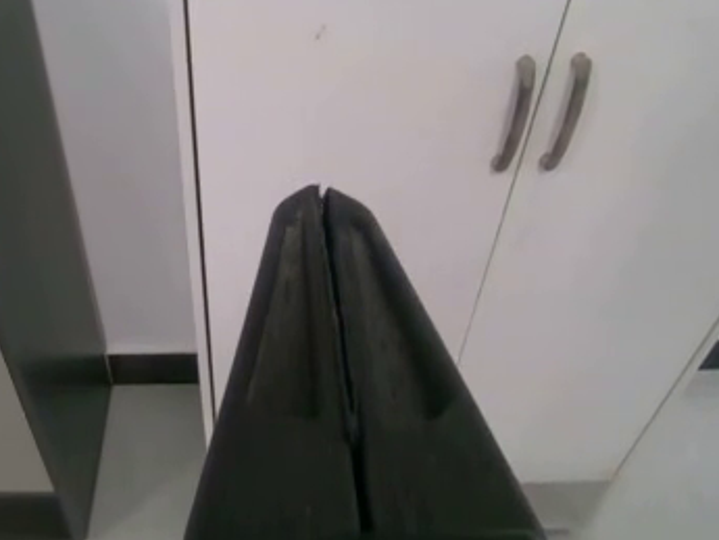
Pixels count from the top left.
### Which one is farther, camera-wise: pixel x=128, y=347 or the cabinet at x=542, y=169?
pixel x=128, y=347

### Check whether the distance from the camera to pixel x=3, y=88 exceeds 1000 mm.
no

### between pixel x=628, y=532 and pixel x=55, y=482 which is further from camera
pixel x=628, y=532

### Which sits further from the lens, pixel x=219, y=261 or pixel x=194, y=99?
pixel x=219, y=261

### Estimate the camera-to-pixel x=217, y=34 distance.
423 mm

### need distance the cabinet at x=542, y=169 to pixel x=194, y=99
268 mm

